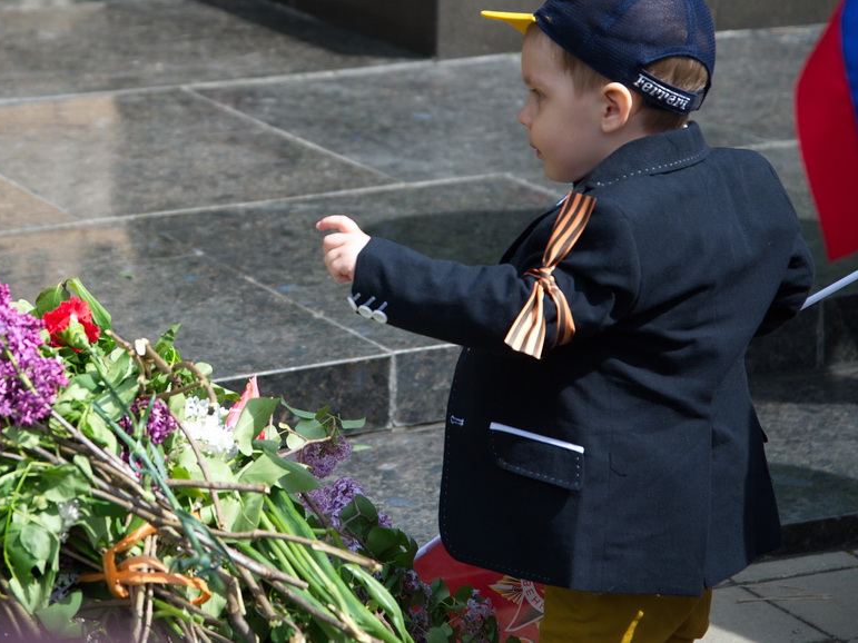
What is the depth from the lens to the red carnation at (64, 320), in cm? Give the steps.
Opposite edges: (71, 297), (94, 342)
Real span across the view ≈ 7.1 cm
Apparent span = sqrt((94 - 71)^2 + (342 - 297)^2) = 51 px
Focal length ≈ 3140 px
Depth = focal length * real span / apparent span = 3140 * 7.1 / 51 = 437.1 cm
